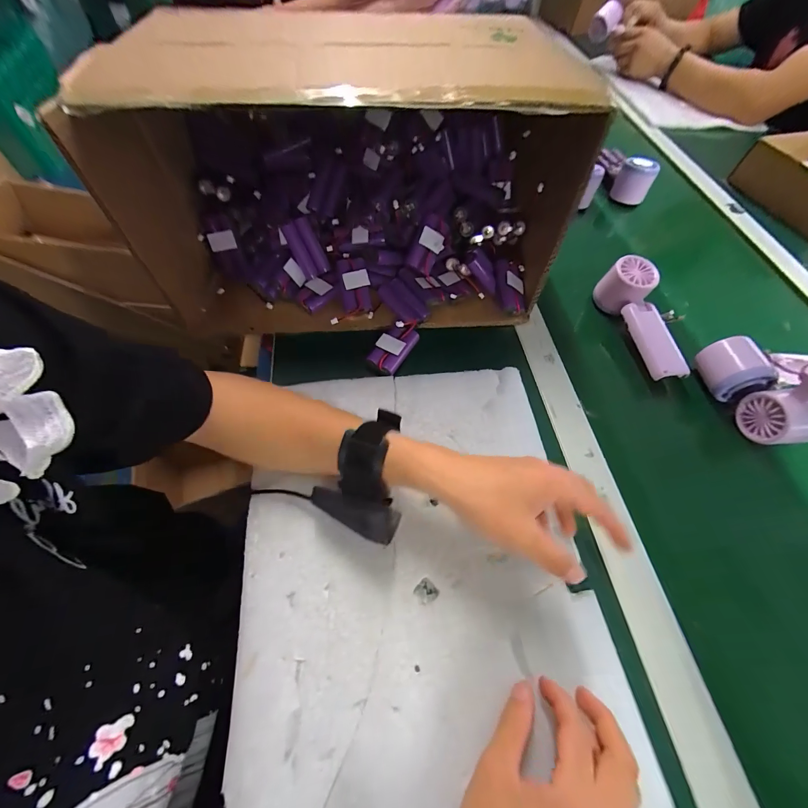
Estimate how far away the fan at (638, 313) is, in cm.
43.1
